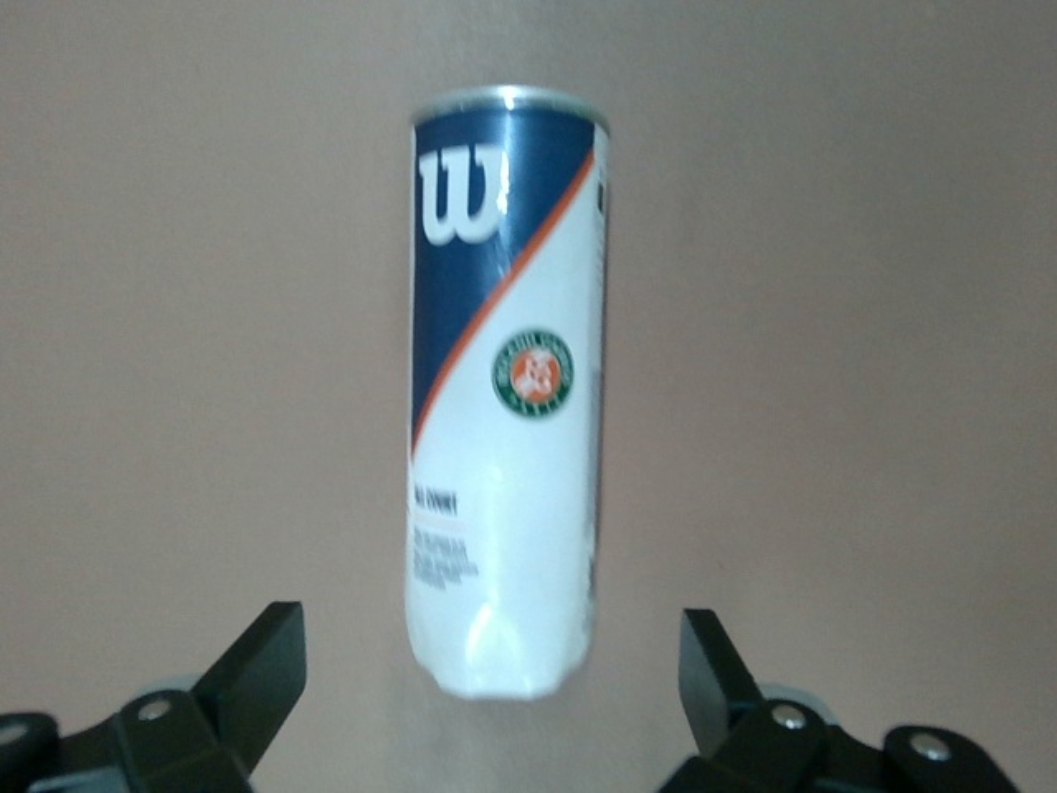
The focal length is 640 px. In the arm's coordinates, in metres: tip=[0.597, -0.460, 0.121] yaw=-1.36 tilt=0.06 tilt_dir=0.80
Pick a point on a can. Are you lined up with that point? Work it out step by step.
Can: at (504, 389)
Going straight down, the gripper lands at: (509, 576)
Offset right in the picture ≈ -0.001 m
Offset up in the picture ≈ 0.065 m
Picture right, in the arm's axes = (cos(yaw), sin(yaw)) = (cos(-1.36), sin(-1.36)) = (0.209, -0.978)
Picture up, in the arm's axes = (-sin(yaw), cos(yaw)) = (0.978, 0.209)
Move = offset right × picture right + offset up × picture up = -0.001 × (0.209, -0.978) + 0.065 × (0.978, 0.209) = (0.063, 0.015) m
Target = tip + move = (0.597, -0.460) + (0.063, 0.015) = (0.660, -0.445) m
Length of the move = √(0.063² + 0.015²) = 0.065 m
Lined up (within 0.02 m)? 0.065 ≥ 0.02, so no
